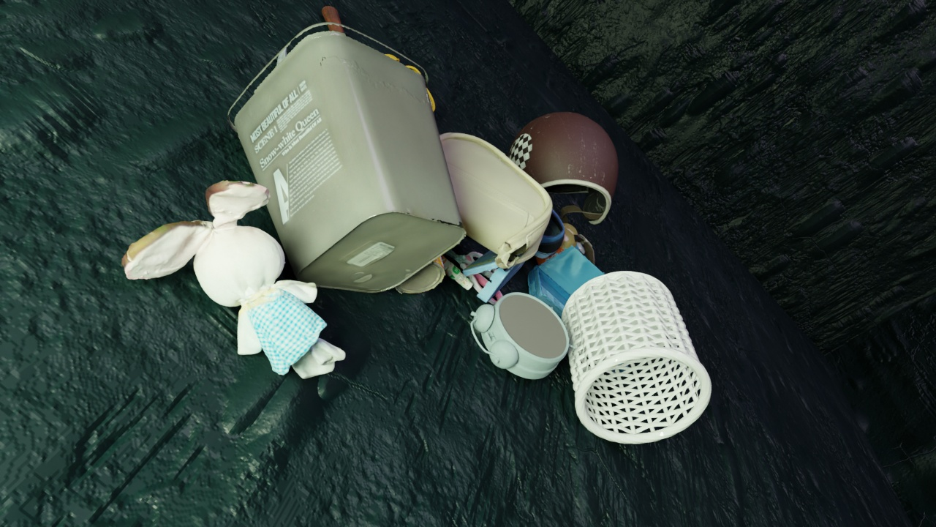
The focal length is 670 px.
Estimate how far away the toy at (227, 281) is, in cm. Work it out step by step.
Opposite edges: (211, 185), (306, 379)
Physical size ≈ 19.4 cm
Size in the image = √((306 − 211)² + (379 − 185)²) = 216 px
Depth = focal length × physical size ÷ size in the image = 670 × 19.4 ÷ 216 = 60.2 cm
